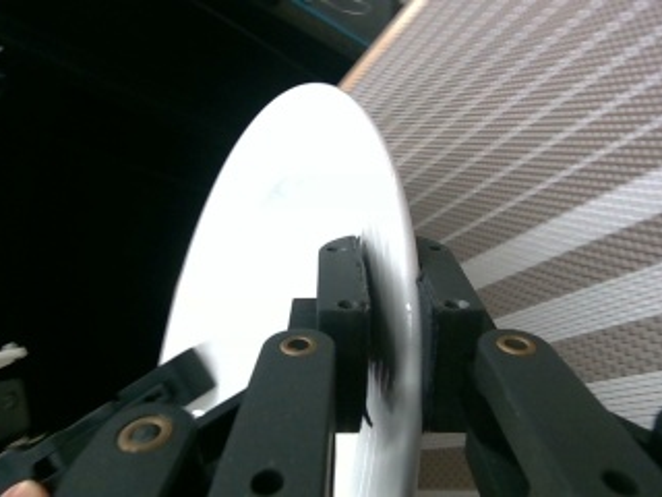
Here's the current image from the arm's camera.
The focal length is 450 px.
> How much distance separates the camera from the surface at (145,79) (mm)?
1271
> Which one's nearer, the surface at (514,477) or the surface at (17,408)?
surface at (514,477)
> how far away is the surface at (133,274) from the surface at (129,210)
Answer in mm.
186
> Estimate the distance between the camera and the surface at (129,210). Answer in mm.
1272
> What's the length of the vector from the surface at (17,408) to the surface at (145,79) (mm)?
1221
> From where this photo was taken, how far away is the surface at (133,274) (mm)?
1223
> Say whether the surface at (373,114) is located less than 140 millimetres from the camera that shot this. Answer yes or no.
no
